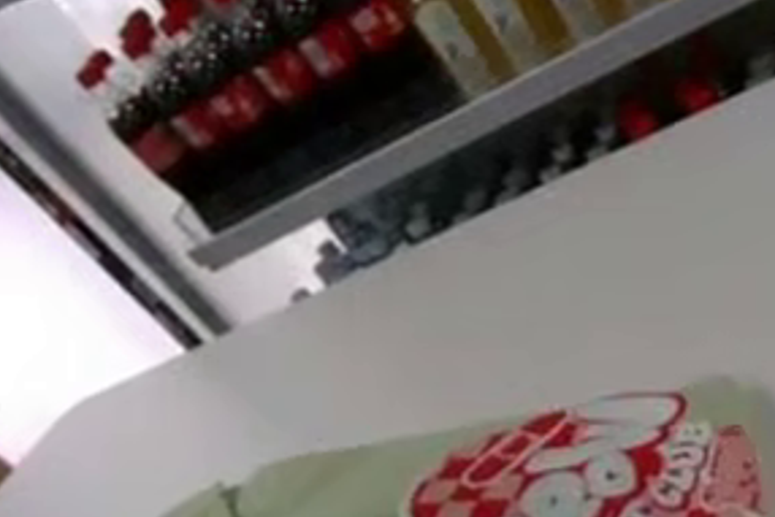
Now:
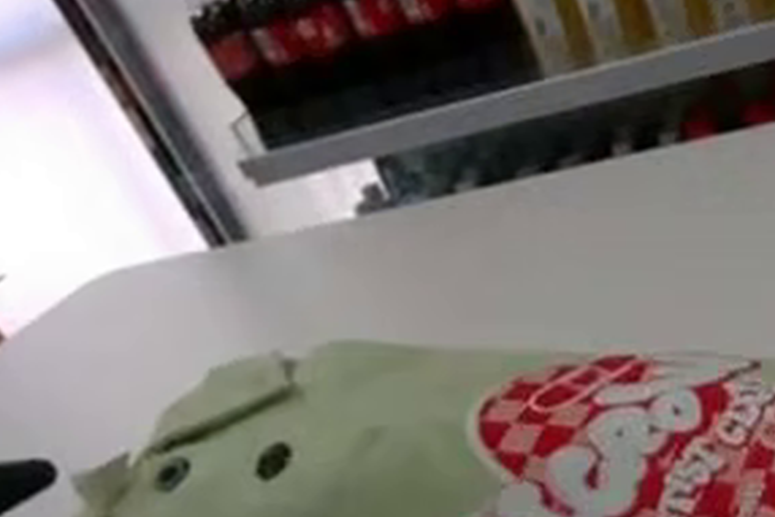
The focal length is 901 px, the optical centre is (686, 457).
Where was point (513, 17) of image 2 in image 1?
[424, 48]
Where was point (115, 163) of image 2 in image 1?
[75, 274]
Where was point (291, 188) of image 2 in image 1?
[247, 264]
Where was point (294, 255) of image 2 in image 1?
[249, 351]
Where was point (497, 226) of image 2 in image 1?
[440, 281]
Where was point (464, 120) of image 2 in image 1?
[399, 162]
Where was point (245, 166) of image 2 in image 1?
[195, 255]
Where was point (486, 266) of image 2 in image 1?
[437, 328]
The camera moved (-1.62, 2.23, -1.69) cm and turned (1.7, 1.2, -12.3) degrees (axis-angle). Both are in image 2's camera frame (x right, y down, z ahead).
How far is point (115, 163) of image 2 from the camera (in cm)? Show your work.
Match in image 1: (75, 274)
Lens distortion: small
With the camera's turn undone = (75, 274) rotated by (-1.7, -1.2, 12.3) degrees = (103, 171)
Disparity in x = 103 − 115 = -12 px
Pixels from centre = 103 − 686 = -583 px
Depth = (focal length × move right − pixels from centre × move ahead) / disparity = (901 × (-1.62) − (-583) × (-1.69)) / (-12) = (-1459.62 − 985.27) / (-12) = -2444.89 / (-12) = 203.7 cm
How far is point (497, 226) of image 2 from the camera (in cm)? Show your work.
Match in image 1: (440, 281)
Lens distortion: small
With the camera's turn undone = (440, 281) rotated by (-1.7, -1.2, 12.3) degrees = (462, 257)
Disparity in x = 462 − 497 = -35 px
Pixels from centre = 462 − 686 = -224 px
Depth = (focal length × move right − pixels from centre × move ahead) / disparity = (901 × (-1.62) − (-224) × (-1.69)) / (-35) = (-1459.62 − 378.56) / (-35) = -1838.18 / (-35) = 52.5 cm
